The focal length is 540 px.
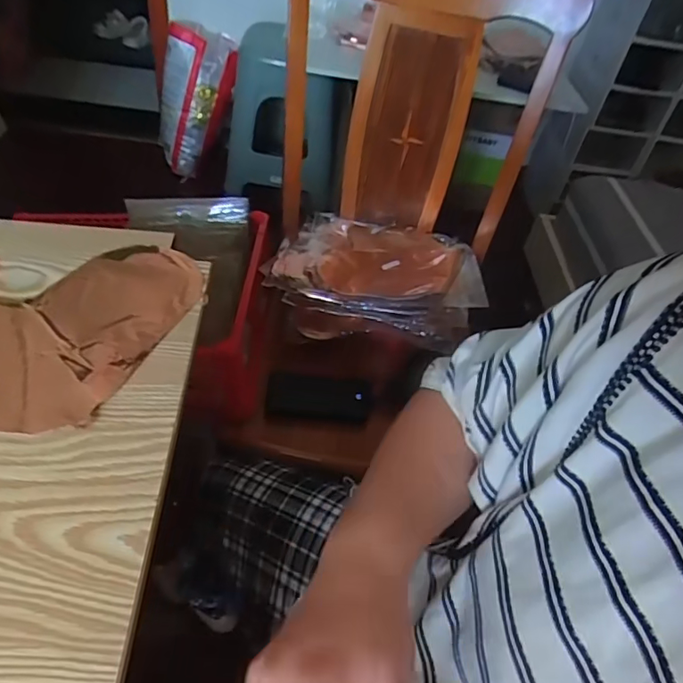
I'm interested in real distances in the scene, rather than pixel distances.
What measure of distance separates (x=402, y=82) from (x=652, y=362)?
81.5 centimetres

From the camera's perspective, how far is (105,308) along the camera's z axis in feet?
1.511

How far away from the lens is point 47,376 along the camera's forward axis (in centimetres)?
41.6

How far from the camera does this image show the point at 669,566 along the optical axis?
0.215 metres

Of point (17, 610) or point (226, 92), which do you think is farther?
point (226, 92)

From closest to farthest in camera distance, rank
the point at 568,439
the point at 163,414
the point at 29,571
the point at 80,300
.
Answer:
the point at 568,439 → the point at 29,571 → the point at 163,414 → the point at 80,300

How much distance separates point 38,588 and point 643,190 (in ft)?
6.131

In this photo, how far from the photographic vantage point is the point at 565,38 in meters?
0.902

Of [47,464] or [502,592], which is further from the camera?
[47,464]

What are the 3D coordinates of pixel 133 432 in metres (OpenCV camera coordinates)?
(-0.151, 0.066, 0.391)

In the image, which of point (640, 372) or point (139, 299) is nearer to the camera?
point (640, 372)

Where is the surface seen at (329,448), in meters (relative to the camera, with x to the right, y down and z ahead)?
(-0.018, 0.158, 0.800)

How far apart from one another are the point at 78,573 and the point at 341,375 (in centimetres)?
58.4

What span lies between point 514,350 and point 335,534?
15.6 cm

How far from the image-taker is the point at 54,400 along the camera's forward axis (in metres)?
0.403

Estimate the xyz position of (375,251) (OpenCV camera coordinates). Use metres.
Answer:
(0.062, -0.163, 0.980)

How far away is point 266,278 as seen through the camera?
87.9 centimetres

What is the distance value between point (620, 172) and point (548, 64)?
1763mm

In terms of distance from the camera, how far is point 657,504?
224mm

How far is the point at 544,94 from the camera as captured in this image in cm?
91.3

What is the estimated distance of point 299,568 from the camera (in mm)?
534

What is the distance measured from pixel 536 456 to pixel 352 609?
0.129 m

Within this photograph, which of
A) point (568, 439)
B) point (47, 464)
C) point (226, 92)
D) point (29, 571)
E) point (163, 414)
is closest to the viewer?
point (568, 439)
